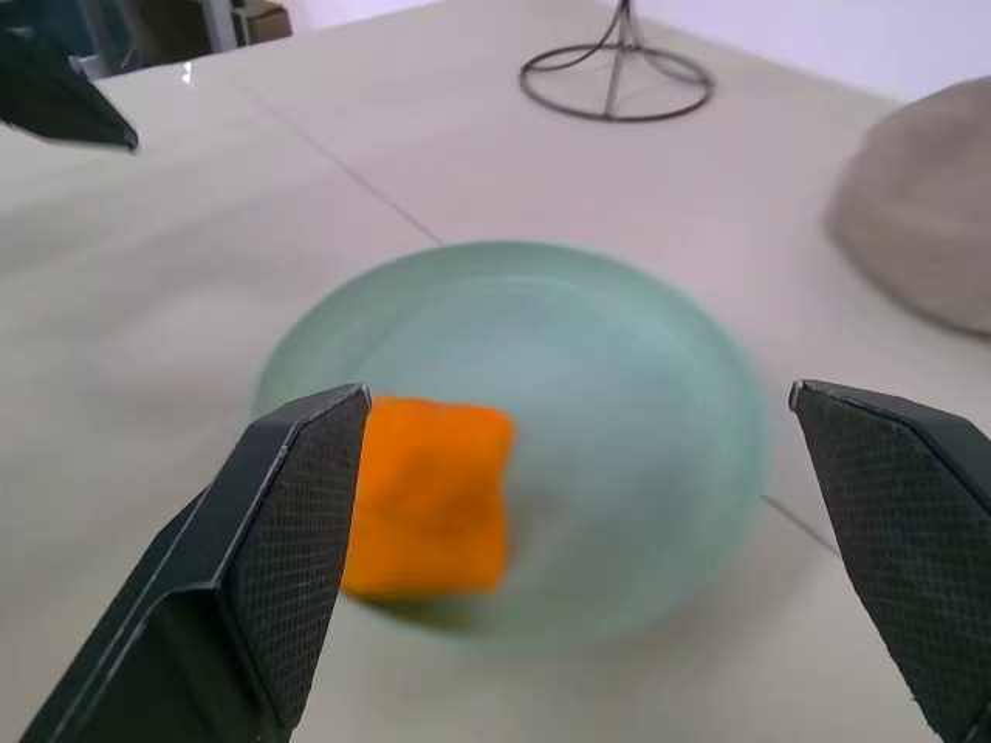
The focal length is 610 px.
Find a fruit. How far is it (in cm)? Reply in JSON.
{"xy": [426, 496], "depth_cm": 20.1}
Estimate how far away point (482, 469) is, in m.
0.21
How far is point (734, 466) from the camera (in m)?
0.24
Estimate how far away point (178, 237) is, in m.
0.37
